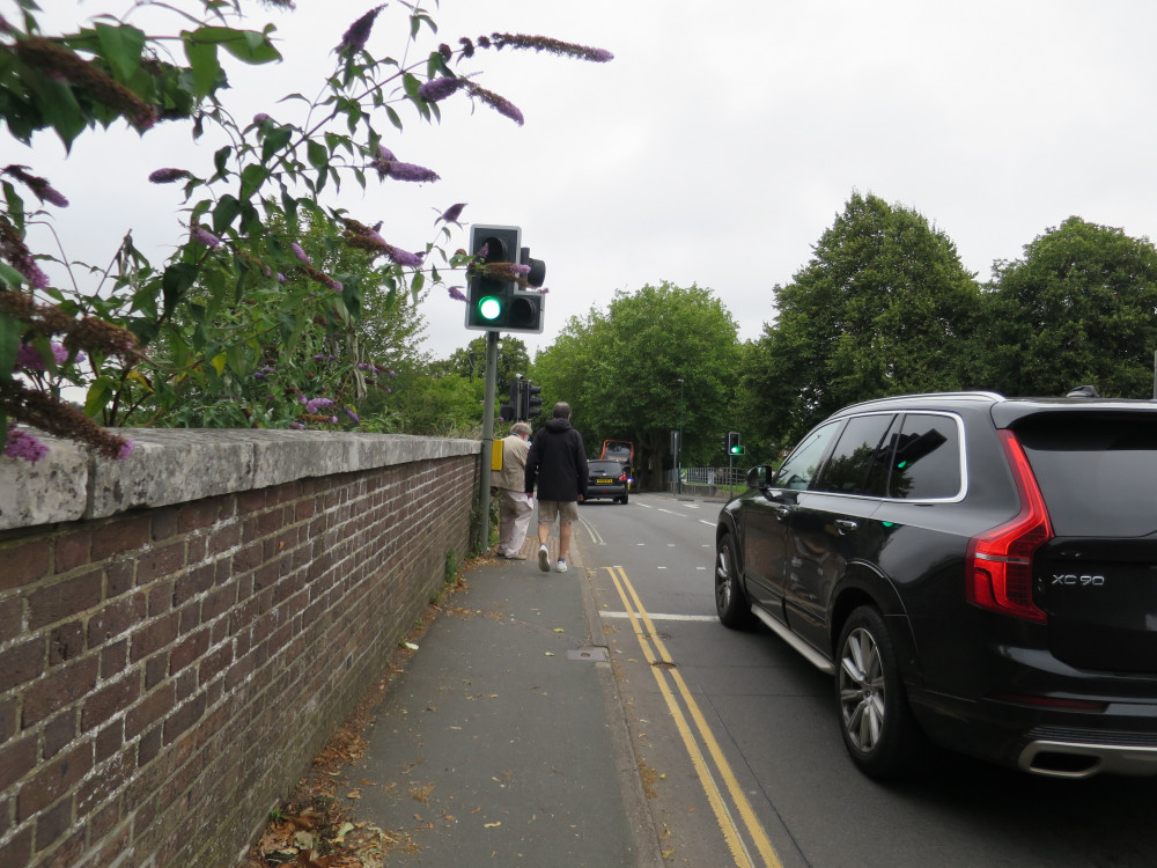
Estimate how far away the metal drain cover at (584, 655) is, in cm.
596.5
